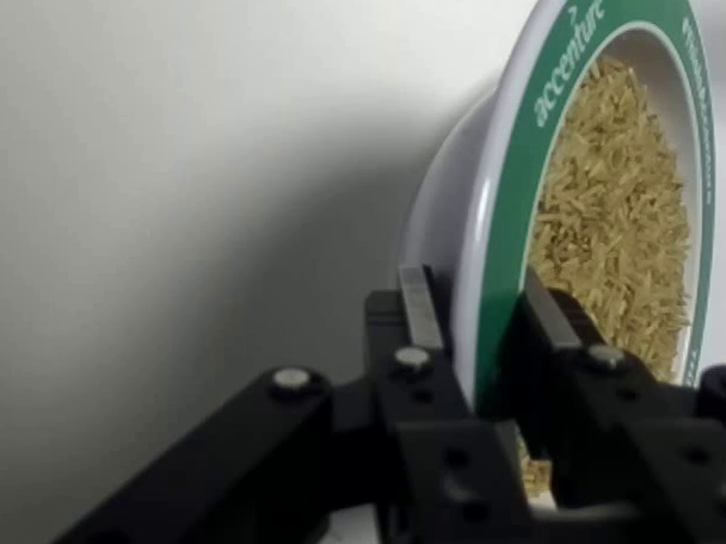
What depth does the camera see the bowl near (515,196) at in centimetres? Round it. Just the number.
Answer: 15
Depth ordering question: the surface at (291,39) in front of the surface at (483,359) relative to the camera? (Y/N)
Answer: N
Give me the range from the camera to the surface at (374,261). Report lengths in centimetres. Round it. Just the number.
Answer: 34
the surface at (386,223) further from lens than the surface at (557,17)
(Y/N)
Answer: Y
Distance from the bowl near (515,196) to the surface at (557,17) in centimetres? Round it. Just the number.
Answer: 4
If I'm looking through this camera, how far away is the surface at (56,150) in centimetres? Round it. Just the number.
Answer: 31
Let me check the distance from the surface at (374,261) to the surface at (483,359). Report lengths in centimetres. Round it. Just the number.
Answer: 19
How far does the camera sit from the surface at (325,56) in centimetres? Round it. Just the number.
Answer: 32
